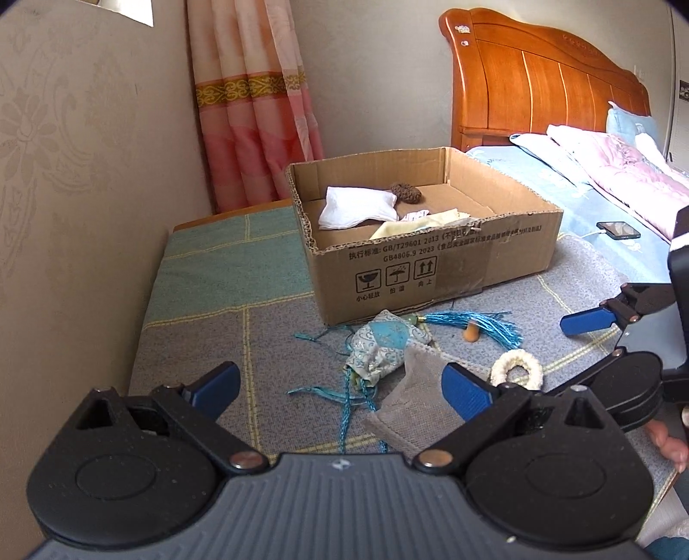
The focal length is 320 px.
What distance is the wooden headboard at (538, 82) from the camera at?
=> 0.980 metres
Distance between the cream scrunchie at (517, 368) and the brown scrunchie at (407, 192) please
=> 0.274 metres
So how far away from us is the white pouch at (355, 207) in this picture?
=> 0.382 metres
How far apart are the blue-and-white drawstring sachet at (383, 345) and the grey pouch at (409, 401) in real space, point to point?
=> 0.045 metres
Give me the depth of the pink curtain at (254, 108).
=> 0.691 metres
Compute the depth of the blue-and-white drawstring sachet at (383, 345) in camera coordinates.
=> 0.224 metres
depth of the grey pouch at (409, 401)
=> 0.200 metres
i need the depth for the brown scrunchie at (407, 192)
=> 0.404 metres
